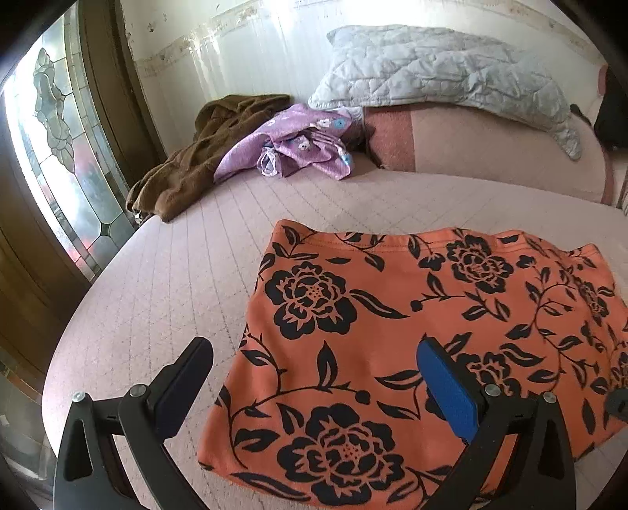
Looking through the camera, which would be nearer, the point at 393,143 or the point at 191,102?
the point at 393,143

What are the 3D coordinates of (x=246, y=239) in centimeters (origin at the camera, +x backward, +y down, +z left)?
(-33.1, -4.2, 9.4)

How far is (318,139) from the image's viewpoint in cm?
40.1

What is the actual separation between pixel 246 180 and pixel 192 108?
24.74 inches

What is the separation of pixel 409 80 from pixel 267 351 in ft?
1.517

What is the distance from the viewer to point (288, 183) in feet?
1.389

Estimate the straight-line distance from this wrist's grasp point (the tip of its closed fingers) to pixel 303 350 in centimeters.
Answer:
4.3

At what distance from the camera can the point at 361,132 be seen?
480 mm

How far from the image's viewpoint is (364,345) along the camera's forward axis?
16.6cm

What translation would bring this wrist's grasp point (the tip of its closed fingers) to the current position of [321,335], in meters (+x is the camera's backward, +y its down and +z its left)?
(-0.041, 0.013, -0.006)

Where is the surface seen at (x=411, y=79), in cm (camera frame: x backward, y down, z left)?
(-29.8, -33.6, -17.4)

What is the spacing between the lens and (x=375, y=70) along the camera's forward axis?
1.010 ft

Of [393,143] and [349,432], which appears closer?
[349,432]

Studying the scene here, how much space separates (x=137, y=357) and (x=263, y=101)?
70.6 centimetres

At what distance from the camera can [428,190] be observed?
1.168 feet

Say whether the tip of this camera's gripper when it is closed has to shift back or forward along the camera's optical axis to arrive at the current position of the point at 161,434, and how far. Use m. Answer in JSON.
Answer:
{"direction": "back", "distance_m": 0.077}

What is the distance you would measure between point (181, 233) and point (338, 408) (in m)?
0.392

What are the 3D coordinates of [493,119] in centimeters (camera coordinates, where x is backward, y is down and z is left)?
(-30.9, -30.4, -36.3)

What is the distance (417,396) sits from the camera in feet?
0.450

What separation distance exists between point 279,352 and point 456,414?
0.413 ft

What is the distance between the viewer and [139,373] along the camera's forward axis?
193 millimetres

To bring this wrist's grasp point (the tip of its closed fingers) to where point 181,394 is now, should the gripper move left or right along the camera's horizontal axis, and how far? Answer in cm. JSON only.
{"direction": "left", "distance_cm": 5.0}

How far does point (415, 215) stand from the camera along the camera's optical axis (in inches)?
12.18

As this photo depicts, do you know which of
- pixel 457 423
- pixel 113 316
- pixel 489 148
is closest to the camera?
pixel 457 423

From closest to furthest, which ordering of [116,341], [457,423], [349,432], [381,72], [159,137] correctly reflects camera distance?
[457,423] < [349,432] < [116,341] < [381,72] < [159,137]

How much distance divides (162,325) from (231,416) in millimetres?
166
